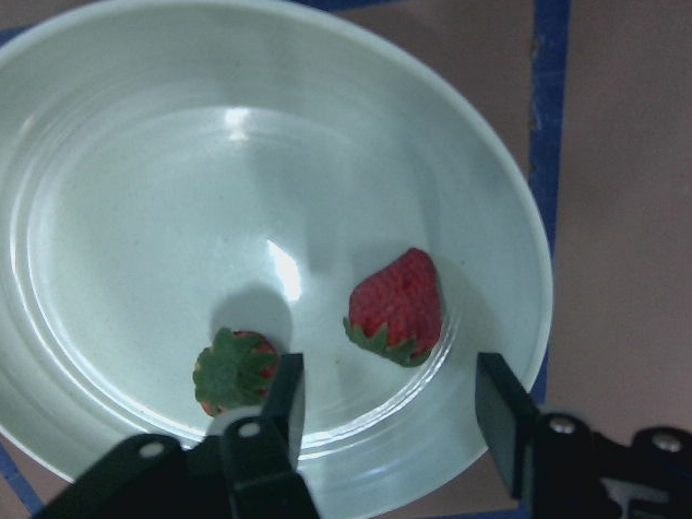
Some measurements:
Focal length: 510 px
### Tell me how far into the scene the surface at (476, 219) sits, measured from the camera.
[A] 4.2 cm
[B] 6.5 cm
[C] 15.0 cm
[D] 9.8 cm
[C]

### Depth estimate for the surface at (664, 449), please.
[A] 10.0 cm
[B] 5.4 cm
[A]

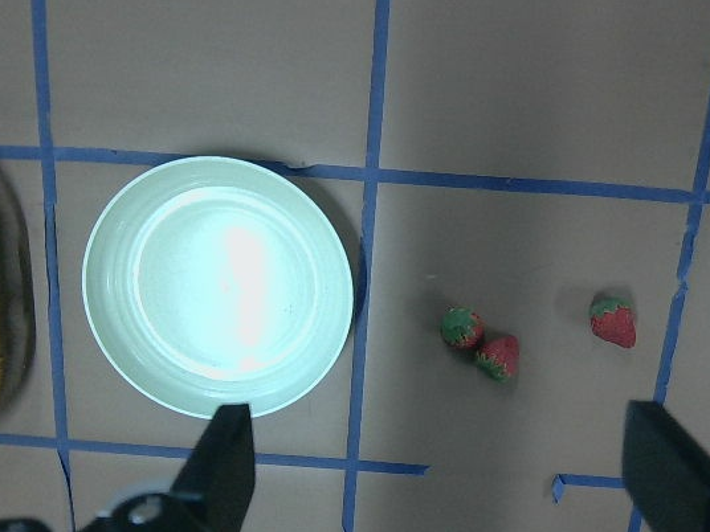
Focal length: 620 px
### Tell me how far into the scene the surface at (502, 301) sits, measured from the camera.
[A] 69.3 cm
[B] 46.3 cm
[B]

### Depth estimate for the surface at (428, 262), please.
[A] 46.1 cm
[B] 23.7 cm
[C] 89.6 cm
[A]

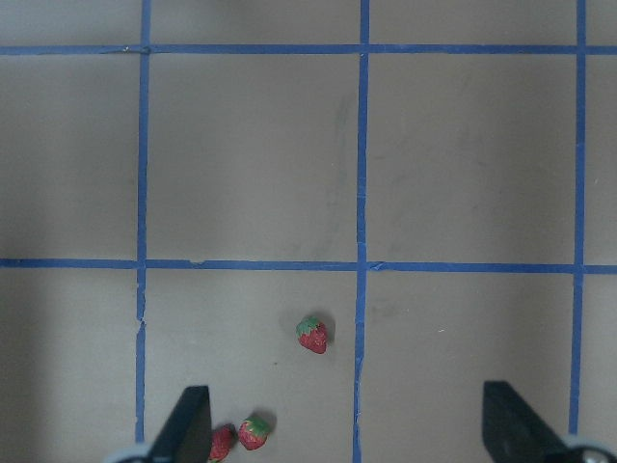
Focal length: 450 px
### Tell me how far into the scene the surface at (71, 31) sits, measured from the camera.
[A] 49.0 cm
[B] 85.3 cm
[A]

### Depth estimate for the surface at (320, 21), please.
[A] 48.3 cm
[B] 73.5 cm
[A]

